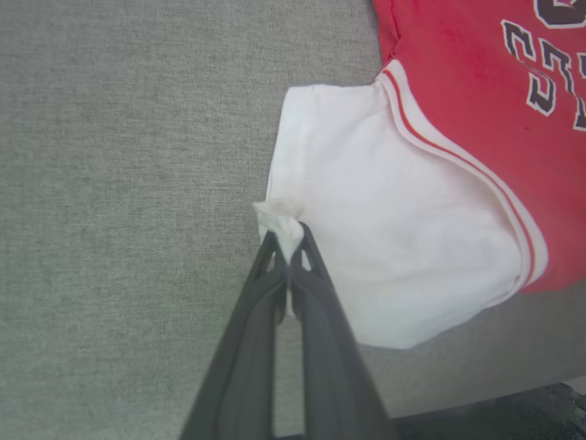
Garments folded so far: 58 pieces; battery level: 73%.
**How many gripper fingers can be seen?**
Two fingers

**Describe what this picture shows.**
A dark two-fingered gripper pinches white fabric next to a red garment with white-edged black lettering, all lying on a grey woven surface.

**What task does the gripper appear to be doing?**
It seems to be handling clothing, pinching a bit of white fabric, perhaps to fold or straighten it.

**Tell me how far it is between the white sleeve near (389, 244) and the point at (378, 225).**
1.1 centimetres.

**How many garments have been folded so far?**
58 pieces

